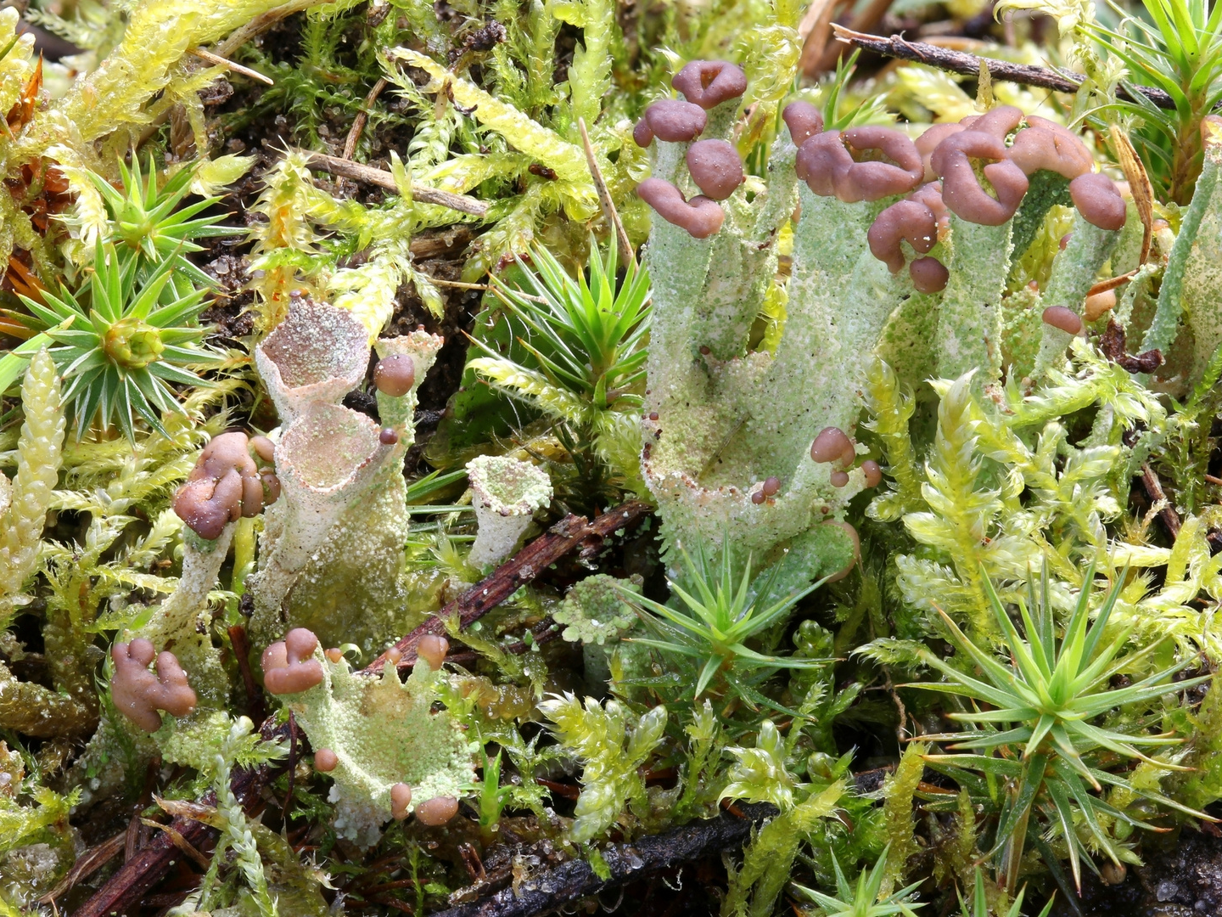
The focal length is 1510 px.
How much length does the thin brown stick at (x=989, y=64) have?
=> About 24 mm, I think.
